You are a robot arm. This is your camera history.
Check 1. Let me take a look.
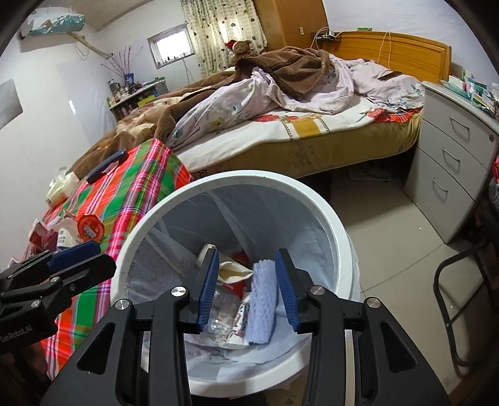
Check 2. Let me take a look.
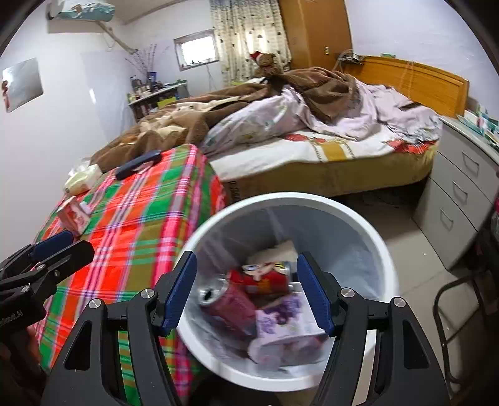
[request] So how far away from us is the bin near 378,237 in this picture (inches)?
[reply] Roughly 7.0 in.
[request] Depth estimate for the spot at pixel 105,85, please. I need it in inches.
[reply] Roughly 54.4 in.
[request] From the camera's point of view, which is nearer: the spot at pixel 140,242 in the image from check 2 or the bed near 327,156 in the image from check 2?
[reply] The spot at pixel 140,242 in the image from check 2.
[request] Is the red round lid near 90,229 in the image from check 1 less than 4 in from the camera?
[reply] Nope.
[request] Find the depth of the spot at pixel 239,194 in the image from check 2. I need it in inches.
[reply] Roughly 25.1 in.
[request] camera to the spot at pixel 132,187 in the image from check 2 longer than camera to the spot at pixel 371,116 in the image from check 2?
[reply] Nope.
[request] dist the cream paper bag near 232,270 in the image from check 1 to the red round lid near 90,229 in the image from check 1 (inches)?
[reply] Roughly 8.6 in.
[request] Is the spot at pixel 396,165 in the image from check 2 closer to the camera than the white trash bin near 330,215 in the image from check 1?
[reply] Nope.
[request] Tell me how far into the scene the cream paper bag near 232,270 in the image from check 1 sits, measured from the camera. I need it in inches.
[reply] Roughly 9.7 in.
